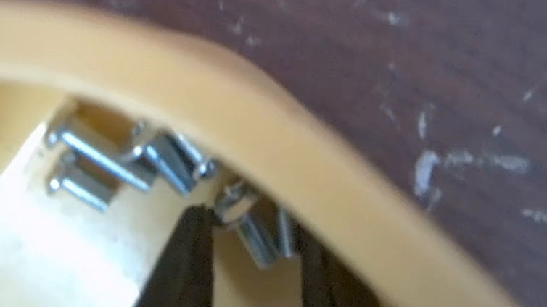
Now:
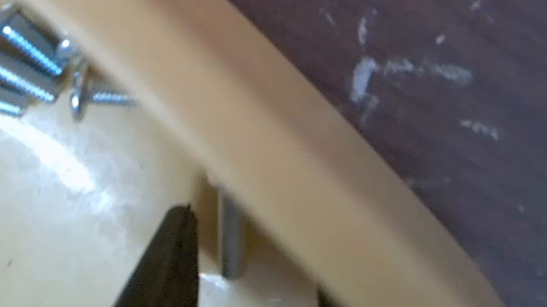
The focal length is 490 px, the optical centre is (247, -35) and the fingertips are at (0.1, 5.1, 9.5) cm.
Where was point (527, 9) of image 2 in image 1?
out of view
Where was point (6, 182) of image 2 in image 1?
[75, 294]
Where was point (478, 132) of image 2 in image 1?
[539, 221]
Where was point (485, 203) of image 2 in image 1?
out of view
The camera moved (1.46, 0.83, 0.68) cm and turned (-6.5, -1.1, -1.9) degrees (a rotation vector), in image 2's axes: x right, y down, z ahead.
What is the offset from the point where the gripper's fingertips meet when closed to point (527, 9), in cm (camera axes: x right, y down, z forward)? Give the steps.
Same point in image 1: out of view, so can't triangulate
Depth ≈ 9.4 cm
Right of the camera = (x - centre x) * depth / focal length = (527 - 247) * 9.4 / 490 = 5.4 cm
Down from the camera = (y - centre y) * depth / focal length = (9 - (-35)) * 9.4 / 490 = 0.8 cm
From the fingertips = (right, down, depth) - fingertips = (5.4, 0.8, 9.4) - (0.1, 5.1, 9.5) = (5.3, -4.3, -0.1) cm
Between the fingers? no
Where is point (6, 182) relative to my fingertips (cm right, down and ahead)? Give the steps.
Same point in image 1: (75, 294)
Lens distortion: small
With the camera's turn undone = (75, 294) rotated by (6.5, 1.1, 1.9) degrees = (87, 212)
Parallax in x = 87 - 6 = 81 px
Pixels from centre = 87 - 247 = -160 px
Depth = (focal length * move right - pixels from centre * move ahead) / parallax = (490 * 1.46 - (-160) * 0.68) / 81 = (715.4 - (-108.8)) / 81 = 824.2 / 81 = 10.2 cm
Right of the camera ≈ -5.0 cm
Down from the camera ≈ 4.2 cm
From the fingertips = (right, down, depth) - fingertips = (-5.0, 4.2, 10.2) - (0.1, 5.1, 9.5) = (-5.1, -0.9, 0.7) cm
Between the fingers? no
